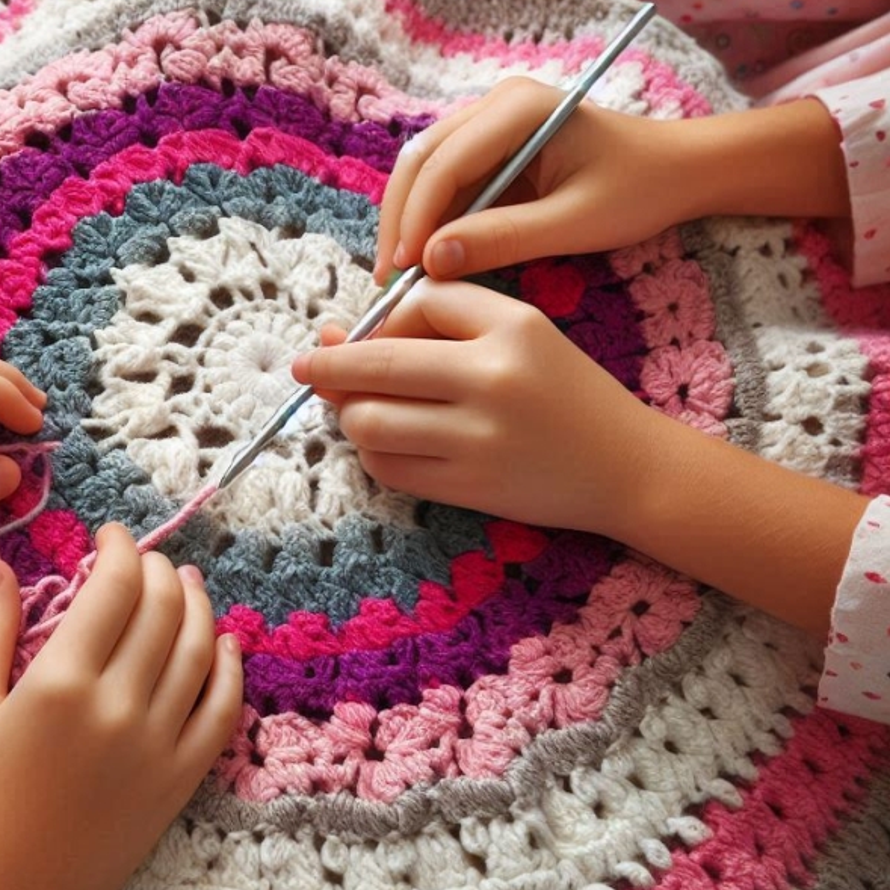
A string stretched from the surface at [38, 570] to the metal crochet hook at pixel [478, 204] would measure 19 cm.
A string stretched from the surface at [630, 880] to the surface at [192, 328] would measure 24 cm.
Looking through the camera, the metal crochet hook is about 65 cm away.
The surface at [38, 570] is at a depth of 63 cm.
The camera depth at the surface at [192, 328] is 68 cm.
